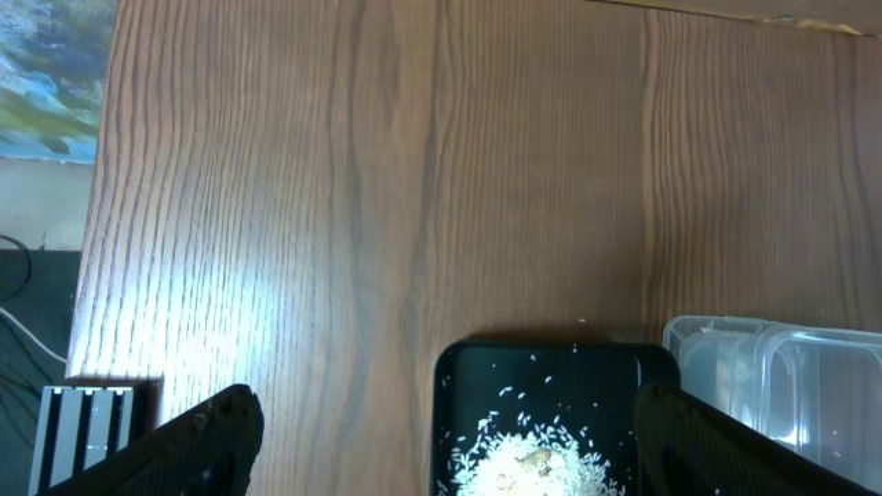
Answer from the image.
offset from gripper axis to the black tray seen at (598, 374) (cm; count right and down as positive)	+13, +18
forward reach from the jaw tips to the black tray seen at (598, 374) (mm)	217
